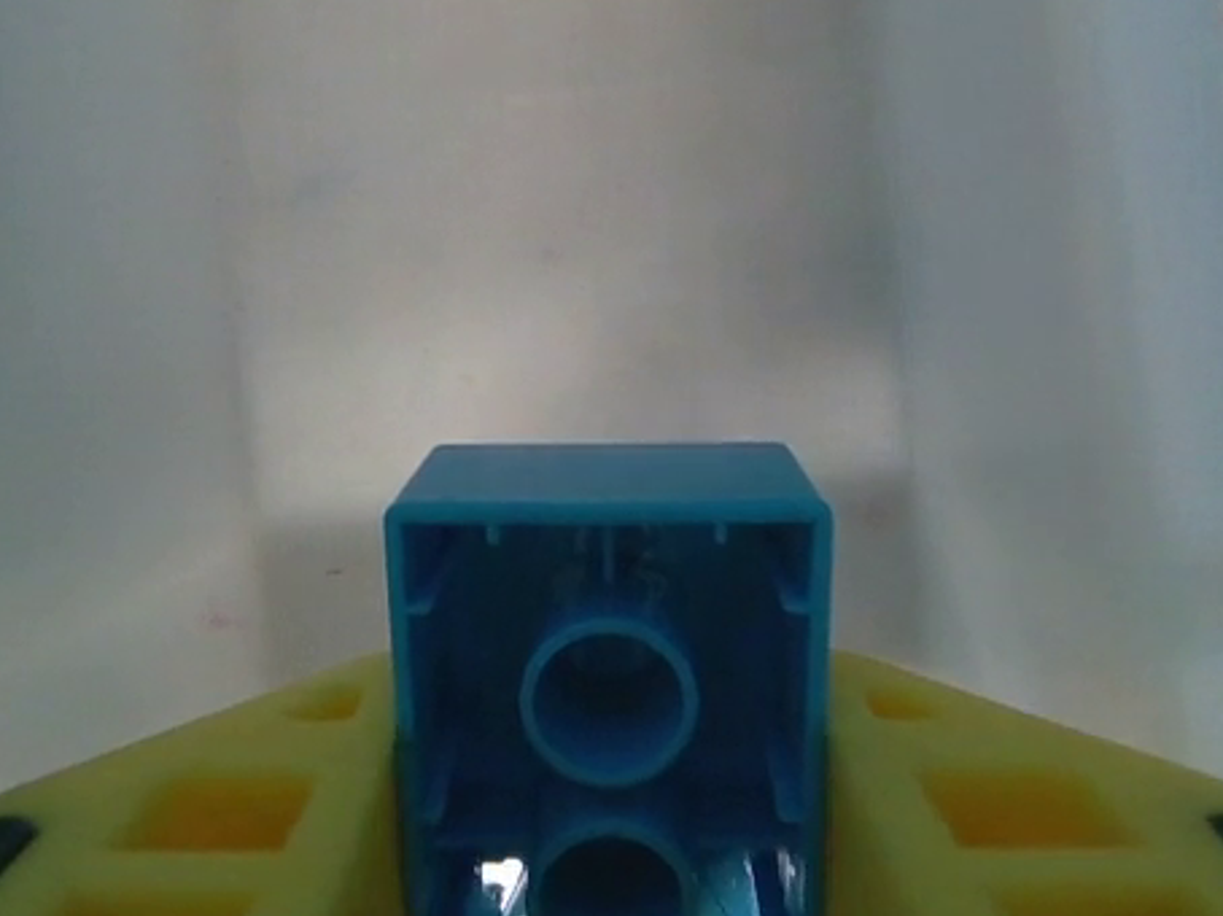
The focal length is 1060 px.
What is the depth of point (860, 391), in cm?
15.5
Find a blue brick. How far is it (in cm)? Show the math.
Location: (607, 607)
Edge pixels: (400, 697), (825, 697)
Size in the image = 825 - 400 = 425 px
Actual size ≈ 3.1 cm
Distance = focal length * actual size / size in the image = 1060 * 3.1 / 425 = 7.7 cm
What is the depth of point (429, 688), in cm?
8.0
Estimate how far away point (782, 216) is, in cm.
15.6
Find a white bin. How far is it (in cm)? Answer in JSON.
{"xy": [284, 74], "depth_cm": 16.2}
